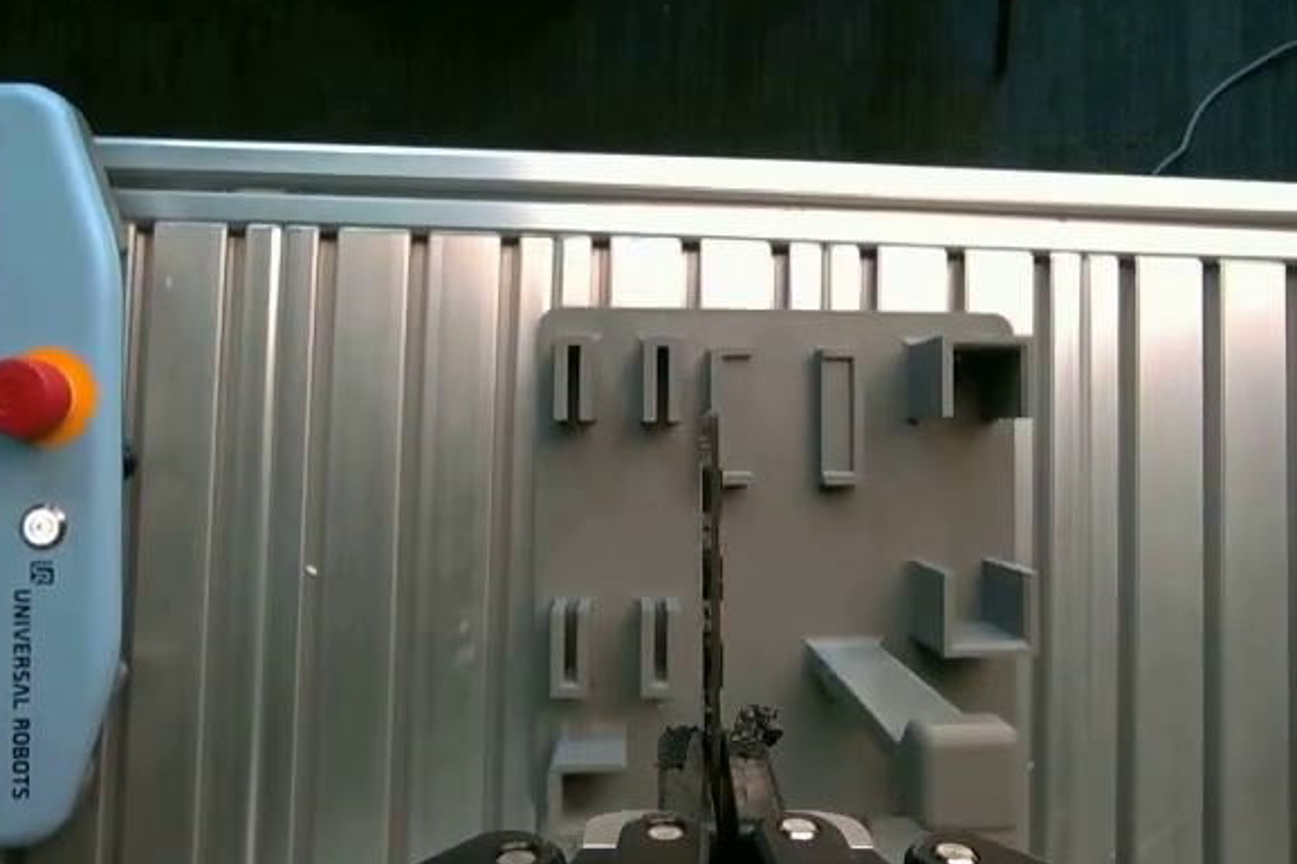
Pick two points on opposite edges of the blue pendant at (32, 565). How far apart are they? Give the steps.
Real span ≈ 28.9 cm
Edge pixels: (32, 86), (32, 842)
Apparent span = 842 − 86 = 756 px
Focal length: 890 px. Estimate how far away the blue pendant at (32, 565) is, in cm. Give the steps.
Depth = focal length × real span ÷ apparent span = 890 × 28.9 ÷ 756 = 34.0 cm
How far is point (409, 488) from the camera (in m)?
0.38
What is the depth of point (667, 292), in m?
0.39
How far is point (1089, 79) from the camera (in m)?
1.22
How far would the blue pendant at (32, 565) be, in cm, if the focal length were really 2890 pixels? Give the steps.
Depth = focal length × real span ÷ apparent span = 2890 × 28.9 ÷ 756 = 110.5 cm
